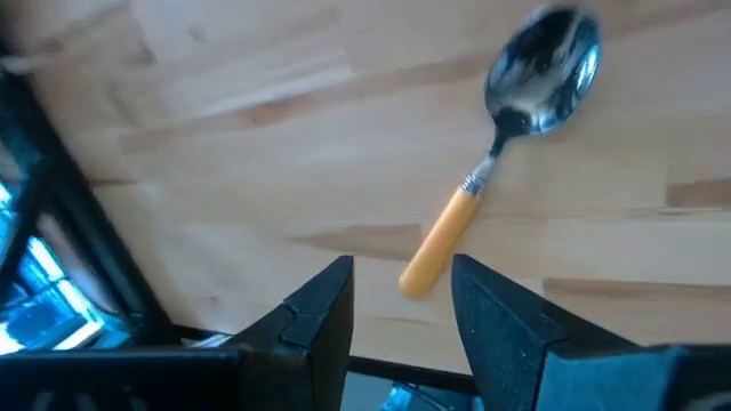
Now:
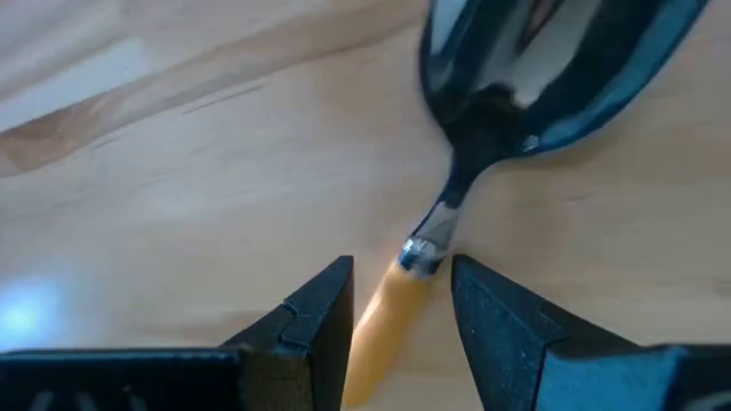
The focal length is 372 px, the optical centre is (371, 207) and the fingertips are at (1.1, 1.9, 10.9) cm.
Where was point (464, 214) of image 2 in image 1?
[498, 163]
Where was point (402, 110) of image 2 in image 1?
[475, 108]
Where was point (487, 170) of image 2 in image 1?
[510, 141]
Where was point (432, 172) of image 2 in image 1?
[484, 140]
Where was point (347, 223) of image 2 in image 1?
[433, 167]
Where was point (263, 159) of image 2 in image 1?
[395, 129]
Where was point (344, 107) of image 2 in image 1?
[446, 106]
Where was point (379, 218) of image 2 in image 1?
[452, 164]
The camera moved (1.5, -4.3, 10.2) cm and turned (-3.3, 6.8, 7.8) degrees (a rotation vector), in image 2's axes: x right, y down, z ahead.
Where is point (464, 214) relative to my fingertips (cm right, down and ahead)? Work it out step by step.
Same point in image 1: (498, 163)
Lens distortion: small
With the camera's turn undone = (498, 163) rotated by (3.3, -6.8, -7.8) degrees = (443, 129)
Disparity in y = 129 - 214 = -85 px
Pixels from centre = 129 - 207 = -78 px
Depth = (focal length * move down - pixels from centre * move ahead) / disparity = (372 * (-4.3) - (-78) * 10.2) / (-85) = (-1599.6 - (-795.6)) / (-85) = -804 / (-85) = 9.5 cm
Right of the camera = (x - centre x) * depth / focal length = (464 - 371) * 9.5 / 372 = 2.4 cm
Down from the camera = (y - centre y) * depth / focal length = (214 - 207) * 9.5 / 372 = 0.2 cm
From the fingertips = (right, down, depth) - fingertips = (2.4, 0.2, 9.5) - (1.1, 1.9, 10.9) = (1.3, -1.7, -1.4) cm
If I closed now, would that point be between the fingertips? no
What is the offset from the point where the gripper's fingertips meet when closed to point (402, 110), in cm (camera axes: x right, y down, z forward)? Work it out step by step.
Same point in image 1: (475, 108)
Lens distortion: small
With the camera's turn undone = (475, 108) rotated by (3.3, -6.8, -7.8) degrees = (415, 77)
Disparity in y = 77 - 110 = -33 px
Pixels from centre = 77 - 207 = -130 px
Depth = (focal length * move down - pixels from centre * move ahead) / disparity = (372 * (-4.3) - (-130) * 10.2) / (-33) = (-1599.6 - (-1326)) / (-33) = -273.6 / (-33) = 8.3 cm
Right of the camera = (x - centre x) * depth / focal length = (402 - 371) * 8.3 / 372 = 0.7 cm
Down from the camera = (y - centre y) * depth / focal length = (110 - 207) * 8.3 / 372 = -2.2 cm
From the fingertips = (right, down, depth) - fingertips = (0.7, -2.2, 8.3) - (1.1, 1.9, 10.9) = (-0.4, -4.1, -2.6) cm
If I closed now, would that point be between the fingertips? no
